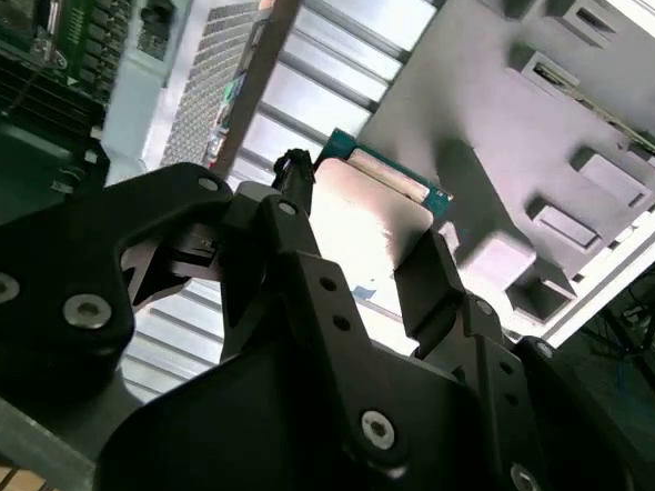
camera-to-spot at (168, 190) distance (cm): 9.9
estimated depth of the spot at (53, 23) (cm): 28.6
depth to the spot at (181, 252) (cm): 10.6
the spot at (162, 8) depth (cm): 14.3
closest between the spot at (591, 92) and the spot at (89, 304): spot at (89, 304)
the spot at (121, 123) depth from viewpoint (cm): 16.3
